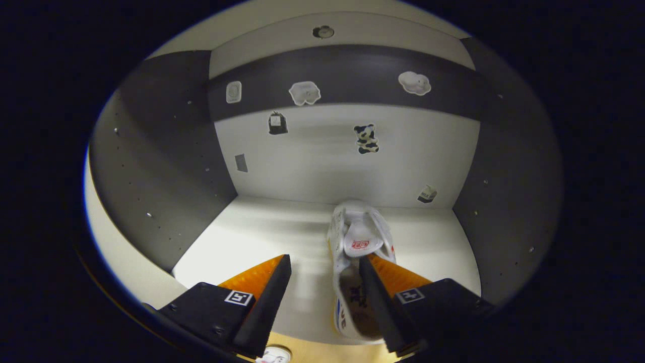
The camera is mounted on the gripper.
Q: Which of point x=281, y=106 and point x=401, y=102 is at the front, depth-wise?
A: point x=401, y=102
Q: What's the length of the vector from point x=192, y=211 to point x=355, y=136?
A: I'd say 32.5 centimeters.
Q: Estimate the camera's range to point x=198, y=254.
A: Looks like 20.0 centimeters.
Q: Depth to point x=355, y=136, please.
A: 22.6 centimeters.
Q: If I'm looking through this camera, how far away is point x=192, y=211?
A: About 22.3 centimeters from the camera.
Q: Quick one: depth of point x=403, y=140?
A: Looks like 21.1 centimeters.
